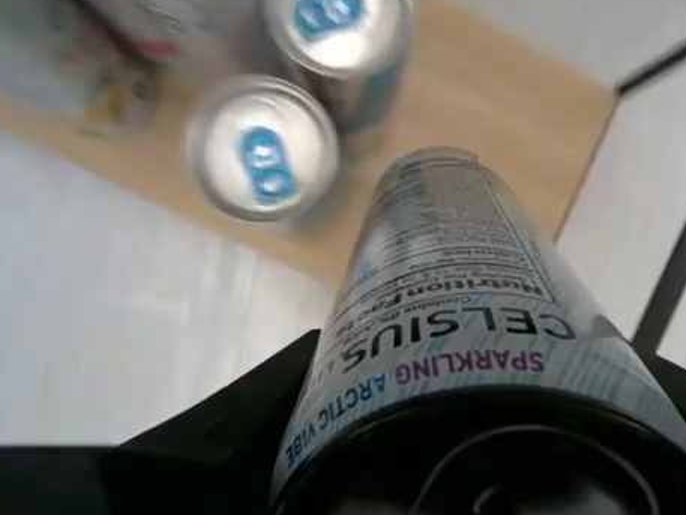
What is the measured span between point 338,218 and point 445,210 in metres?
0.193

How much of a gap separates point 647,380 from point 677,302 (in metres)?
0.129

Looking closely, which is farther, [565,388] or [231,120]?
[231,120]

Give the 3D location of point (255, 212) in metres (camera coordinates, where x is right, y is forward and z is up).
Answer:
(-0.030, 0.174, 0.016)

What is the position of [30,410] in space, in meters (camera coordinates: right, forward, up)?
(-0.210, 0.352, -0.104)

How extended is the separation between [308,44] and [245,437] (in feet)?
0.483

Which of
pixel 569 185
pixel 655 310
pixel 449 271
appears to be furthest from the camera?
pixel 569 185

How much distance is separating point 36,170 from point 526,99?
1.091 feet

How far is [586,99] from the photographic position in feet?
1.000

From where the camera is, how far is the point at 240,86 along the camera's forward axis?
17.2 centimetres

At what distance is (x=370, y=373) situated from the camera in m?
0.067

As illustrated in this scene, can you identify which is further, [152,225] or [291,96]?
[152,225]

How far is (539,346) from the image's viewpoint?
0.064 metres

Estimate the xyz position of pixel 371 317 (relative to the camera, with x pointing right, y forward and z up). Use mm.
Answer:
(5, 80, -10)

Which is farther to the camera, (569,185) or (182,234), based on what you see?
(182,234)

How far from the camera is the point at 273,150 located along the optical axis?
0.173 meters

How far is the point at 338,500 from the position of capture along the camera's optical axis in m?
0.063

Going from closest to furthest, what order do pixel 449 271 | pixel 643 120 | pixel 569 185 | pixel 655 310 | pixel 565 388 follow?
pixel 565 388 < pixel 449 271 < pixel 655 310 < pixel 569 185 < pixel 643 120

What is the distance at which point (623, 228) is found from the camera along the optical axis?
0.345 metres

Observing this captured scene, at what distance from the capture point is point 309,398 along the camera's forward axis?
0.074m

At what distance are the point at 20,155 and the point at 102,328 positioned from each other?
5.10 inches

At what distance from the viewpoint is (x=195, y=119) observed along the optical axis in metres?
0.173

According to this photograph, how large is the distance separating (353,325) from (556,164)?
270mm
